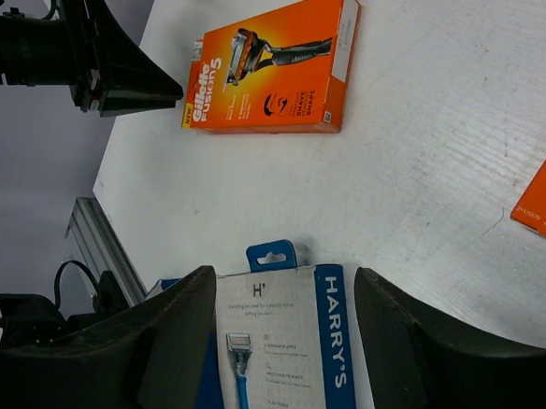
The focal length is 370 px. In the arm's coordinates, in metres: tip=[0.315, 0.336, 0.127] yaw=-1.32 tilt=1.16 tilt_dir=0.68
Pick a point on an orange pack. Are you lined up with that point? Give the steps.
Orange pack: pixel (269, 74)
Going straight down, the gripper lands at: (410, 268)
Gap right in the picture ≈ -0.103 m
Gap up in the picture ≈ 0.159 m
Picture right, in the arm's axes = (cos(yaw), sin(yaw)) = (cos(-1.32), sin(-1.32)) = (0.248, -0.969)
Picture up, in the arm's axes = (-sin(yaw), cos(yaw)) = (0.969, 0.248)
Move = gap right · picture right + gap up · picture up = -0.103 · (0.248, -0.969) + 0.159 · (0.969, 0.248) = (0.129, 0.139) m
Target = tip + move = (0.315, 0.336) + (0.129, 0.139) = (0.444, 0.475) m
Distance to move = √(0.129² + 0.139²) = 0.190 m
Lined up (within 0.02 m)? 0.190 ≥ 0.02, so no
